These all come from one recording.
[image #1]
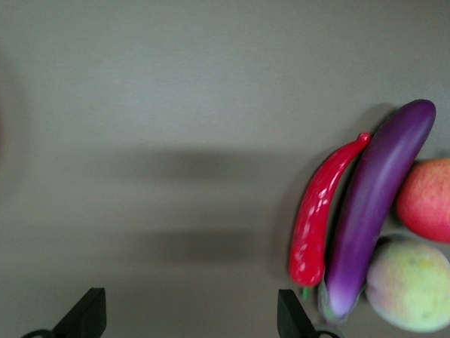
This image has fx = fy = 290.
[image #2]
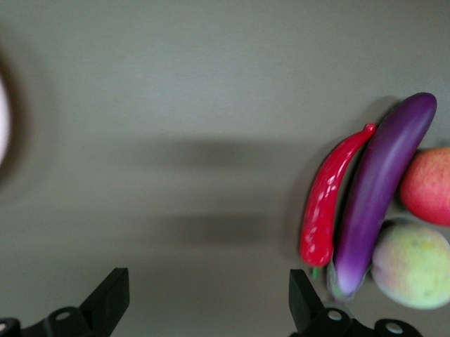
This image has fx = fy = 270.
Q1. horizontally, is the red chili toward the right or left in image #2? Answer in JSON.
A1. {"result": "right"}

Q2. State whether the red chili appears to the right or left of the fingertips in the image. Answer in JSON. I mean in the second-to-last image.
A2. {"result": "right"}

